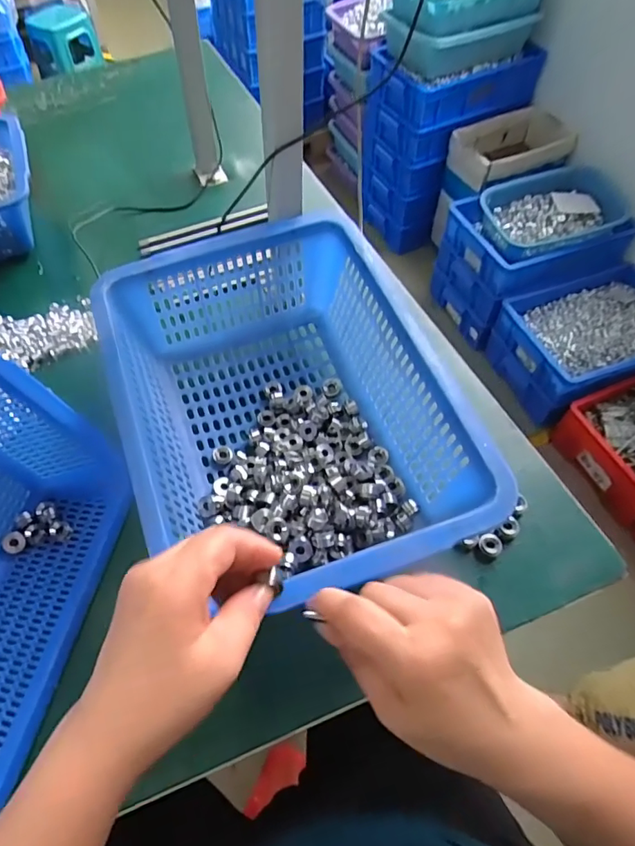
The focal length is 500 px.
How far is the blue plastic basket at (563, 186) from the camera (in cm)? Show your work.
Edges: (483, 232), (621, 192)
Physical span ~ 41.7 cm
Span in pixels = sqrt((621 - 483)**2 + (232 - 192)**2) = 144 px
Distance from the camera = focal length * physical span / span in pixels = 500 * 41.7 / 144 = 144.8 cm
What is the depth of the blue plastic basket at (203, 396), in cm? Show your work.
Edges: (238, 231), (356, 587)
Physical span ~ 35.2 cm
Span in pixels = sqrt((356 - 238)**2 + (587 - 231)**2) = 375 px
Distance from the camera = focal length * physical span / span in pixels = 500 * 35.2 / 375 = 46.9 cm
